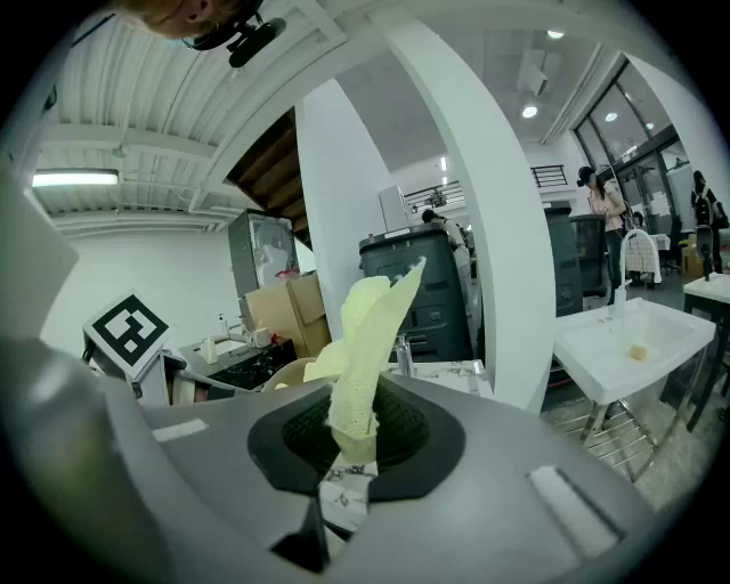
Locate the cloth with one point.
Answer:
(365, 342)

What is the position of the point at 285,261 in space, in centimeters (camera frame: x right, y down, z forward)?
(-82.8, -26.6, 174.3)

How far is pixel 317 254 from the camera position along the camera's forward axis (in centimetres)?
101.5

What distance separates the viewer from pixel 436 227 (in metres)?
0.799

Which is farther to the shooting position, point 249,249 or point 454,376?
point 249,249

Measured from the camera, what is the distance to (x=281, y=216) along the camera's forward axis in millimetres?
1798

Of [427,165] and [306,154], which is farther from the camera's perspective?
[427,165]

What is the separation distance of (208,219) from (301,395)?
343.3cm

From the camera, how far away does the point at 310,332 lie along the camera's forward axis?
0.970 m

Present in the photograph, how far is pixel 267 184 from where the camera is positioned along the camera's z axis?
6.265 ft

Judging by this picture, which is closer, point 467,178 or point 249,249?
point 467,178

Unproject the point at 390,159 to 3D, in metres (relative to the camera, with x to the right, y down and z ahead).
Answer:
(0.888, -4.090, 4.746)

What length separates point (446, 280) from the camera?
847mm

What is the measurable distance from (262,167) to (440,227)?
2176 mm

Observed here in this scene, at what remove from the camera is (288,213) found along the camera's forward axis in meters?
2.264

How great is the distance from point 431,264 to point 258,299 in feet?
3.563

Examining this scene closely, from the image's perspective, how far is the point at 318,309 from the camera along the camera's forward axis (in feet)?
3.337

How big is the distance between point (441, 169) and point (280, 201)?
18.093ft
